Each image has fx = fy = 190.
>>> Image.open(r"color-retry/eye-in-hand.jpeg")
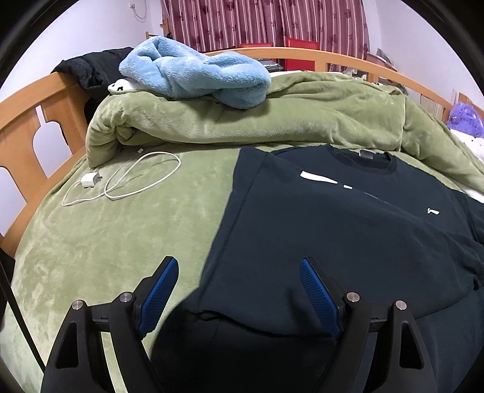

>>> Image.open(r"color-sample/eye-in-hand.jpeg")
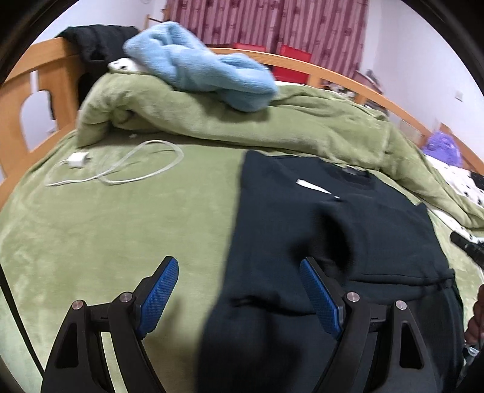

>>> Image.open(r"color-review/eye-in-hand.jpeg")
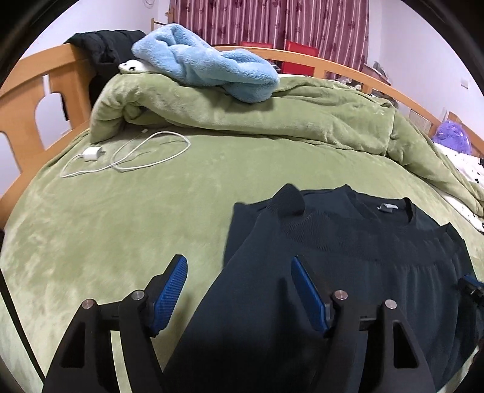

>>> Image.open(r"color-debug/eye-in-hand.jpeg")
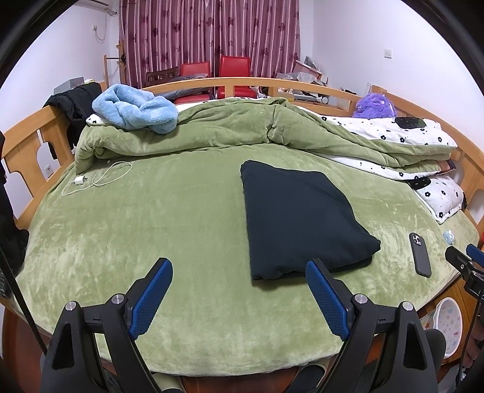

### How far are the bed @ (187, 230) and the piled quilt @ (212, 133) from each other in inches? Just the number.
17.9

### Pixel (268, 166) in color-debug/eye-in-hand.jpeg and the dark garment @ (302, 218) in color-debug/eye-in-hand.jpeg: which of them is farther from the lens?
pixel (268, 166) in color-debug/eye-in-hand.jpeg

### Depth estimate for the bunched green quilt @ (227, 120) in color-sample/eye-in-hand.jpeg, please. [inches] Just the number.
15.1

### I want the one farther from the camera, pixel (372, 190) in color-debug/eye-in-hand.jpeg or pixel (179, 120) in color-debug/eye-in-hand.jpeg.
pixel (179, 120) in color-debug/eye-in-hand.jpeg

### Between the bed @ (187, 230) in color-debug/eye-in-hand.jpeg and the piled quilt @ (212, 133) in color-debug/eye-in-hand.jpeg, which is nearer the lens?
bed

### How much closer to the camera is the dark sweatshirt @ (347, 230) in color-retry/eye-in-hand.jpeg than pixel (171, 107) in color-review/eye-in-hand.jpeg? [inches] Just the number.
6.6

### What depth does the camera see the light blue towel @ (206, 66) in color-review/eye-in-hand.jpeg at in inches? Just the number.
12.3

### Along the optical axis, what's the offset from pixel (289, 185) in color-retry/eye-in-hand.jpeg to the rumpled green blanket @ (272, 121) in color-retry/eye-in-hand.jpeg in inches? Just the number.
4.3

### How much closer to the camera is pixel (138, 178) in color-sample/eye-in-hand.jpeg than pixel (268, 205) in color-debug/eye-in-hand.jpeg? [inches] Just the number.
3.0

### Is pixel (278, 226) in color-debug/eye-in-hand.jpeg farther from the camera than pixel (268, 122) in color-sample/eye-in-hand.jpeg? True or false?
false

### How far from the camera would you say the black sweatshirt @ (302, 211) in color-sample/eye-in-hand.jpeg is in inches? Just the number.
10.2

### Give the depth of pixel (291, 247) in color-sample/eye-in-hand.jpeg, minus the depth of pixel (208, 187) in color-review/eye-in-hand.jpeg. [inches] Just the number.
-2.6

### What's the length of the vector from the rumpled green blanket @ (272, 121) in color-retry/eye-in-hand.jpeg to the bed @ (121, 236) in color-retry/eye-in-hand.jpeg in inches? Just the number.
14.0

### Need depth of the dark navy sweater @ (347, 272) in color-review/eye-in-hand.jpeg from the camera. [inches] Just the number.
6.3

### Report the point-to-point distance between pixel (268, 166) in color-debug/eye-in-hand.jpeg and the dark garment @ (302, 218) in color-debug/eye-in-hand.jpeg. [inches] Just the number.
8.9

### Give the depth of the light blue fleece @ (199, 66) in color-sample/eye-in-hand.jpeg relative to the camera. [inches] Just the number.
11.5

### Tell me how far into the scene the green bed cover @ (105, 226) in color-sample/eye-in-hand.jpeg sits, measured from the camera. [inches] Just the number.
8.3

